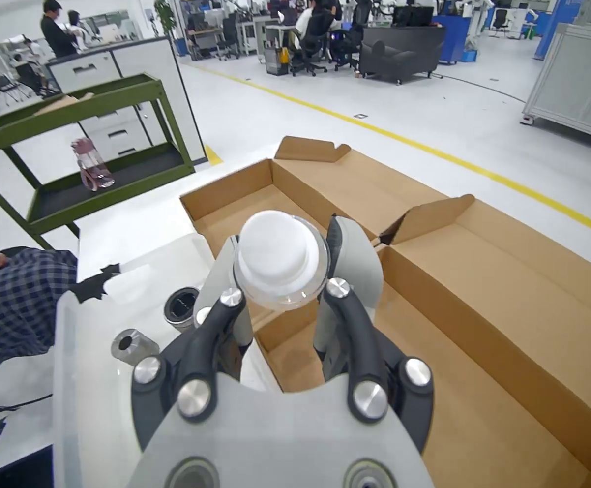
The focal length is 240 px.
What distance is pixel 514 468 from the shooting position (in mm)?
206

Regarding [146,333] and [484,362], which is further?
[146,333]

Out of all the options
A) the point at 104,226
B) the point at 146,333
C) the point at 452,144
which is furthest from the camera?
the point at 452,144

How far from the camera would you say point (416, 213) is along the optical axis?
0.323 m

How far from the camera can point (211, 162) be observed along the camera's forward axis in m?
1.992

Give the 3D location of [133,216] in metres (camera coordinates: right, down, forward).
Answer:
(-0.381, -0.064, 0.535)

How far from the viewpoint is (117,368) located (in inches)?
12.38

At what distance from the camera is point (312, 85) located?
3203 mm

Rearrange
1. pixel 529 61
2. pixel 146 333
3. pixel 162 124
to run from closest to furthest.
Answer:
pixel 146 333, pixel 162 124, pixel 529 61

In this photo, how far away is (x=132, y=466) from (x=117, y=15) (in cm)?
683.5

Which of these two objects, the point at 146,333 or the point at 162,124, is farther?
the point at 162,124

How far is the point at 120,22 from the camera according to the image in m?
4.047

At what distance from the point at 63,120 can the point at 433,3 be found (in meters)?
4.464

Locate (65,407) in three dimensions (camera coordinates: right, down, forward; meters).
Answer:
(-0.219, 0.156, 0.204)

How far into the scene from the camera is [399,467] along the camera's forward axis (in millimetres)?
48

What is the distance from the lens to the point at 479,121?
2.151 m

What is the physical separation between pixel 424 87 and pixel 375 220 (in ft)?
11.881

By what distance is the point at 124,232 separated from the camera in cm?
50.2

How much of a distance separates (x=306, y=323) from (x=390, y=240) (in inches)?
6.44

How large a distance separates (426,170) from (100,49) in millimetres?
2245

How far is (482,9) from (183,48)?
19.052 feet

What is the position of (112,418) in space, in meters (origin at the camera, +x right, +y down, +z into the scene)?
(-0.226, 0.216, 0.274)

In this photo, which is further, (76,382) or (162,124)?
(162,124)
